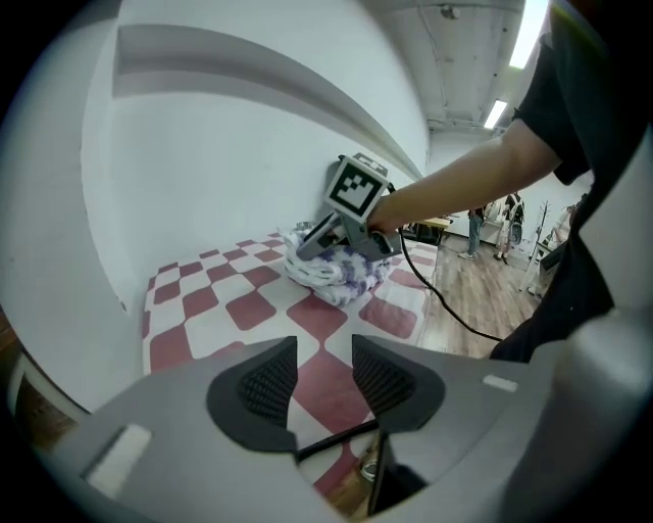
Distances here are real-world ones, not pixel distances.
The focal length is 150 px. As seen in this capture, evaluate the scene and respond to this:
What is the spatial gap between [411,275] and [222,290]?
0.41 m

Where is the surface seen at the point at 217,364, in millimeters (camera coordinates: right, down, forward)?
(-57, 54, 62)

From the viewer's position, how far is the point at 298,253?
0.928ft

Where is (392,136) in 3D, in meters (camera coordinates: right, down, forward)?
(0.605, -1.132, 1.099)

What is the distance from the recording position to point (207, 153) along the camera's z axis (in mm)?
380

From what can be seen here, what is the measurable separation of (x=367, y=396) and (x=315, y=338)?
11.1 centimetres

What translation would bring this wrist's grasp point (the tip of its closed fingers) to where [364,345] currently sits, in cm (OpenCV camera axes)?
(1.9, 0.4, -1.5)

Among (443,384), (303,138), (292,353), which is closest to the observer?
(443,384)

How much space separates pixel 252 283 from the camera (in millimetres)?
297

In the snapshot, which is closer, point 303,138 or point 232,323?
point 232,323

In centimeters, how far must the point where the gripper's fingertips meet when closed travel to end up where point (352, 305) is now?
14.0

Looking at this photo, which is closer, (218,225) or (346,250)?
(346,250)

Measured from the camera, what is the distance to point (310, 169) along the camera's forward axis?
0.76 m

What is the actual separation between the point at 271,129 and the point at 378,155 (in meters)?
1.19

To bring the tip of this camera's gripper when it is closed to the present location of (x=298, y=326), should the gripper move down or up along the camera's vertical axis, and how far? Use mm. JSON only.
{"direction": "down", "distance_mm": 38}

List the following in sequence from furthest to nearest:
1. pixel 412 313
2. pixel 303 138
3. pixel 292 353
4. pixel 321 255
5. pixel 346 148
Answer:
pixel 346 148 > pixel 303 138 > pixel 321 255 > pixel 412 313 > pixel 292 353

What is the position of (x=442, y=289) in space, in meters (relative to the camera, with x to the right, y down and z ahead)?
(1.361, 0.331, 1.524)

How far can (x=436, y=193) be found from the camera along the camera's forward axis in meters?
0.15

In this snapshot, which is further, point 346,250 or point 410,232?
point 410,232

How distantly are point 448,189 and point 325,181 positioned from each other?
85.0cm

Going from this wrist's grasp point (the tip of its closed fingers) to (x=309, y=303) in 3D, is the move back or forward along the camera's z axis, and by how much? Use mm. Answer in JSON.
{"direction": "forward", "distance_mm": 138}

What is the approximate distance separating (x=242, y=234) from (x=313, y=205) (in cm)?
44.2

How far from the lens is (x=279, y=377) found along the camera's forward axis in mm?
84

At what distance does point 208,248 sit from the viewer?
1.581 ft

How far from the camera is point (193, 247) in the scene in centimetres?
43.8

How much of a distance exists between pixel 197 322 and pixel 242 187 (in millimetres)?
520

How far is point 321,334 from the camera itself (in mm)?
192
